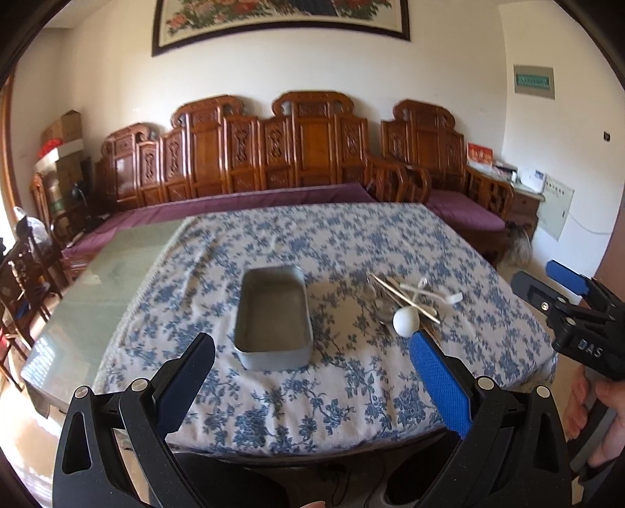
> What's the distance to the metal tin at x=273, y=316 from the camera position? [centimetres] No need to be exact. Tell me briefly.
The metal tin at x=273, y=316 is at a depth of 45 cm.
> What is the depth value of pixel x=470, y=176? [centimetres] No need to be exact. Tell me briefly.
In camera coordinates, pixel x=470, y=176 has a depth of 141 cm.
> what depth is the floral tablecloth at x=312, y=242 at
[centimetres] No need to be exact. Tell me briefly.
Looking through the camera, the floral tablecloth at x=312, y=242 is about 68 cm away.
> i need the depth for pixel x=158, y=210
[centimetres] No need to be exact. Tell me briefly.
Looking through the camera, pixel x=158, y=210 is about 129 cm away.
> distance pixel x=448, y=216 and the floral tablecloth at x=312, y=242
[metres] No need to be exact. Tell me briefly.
Taking depth into account, pixel x=448, y=216 and the floral tablecloth at x=312, y=242 are 0.82 m apart.
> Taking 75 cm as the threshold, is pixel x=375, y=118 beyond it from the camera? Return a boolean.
True
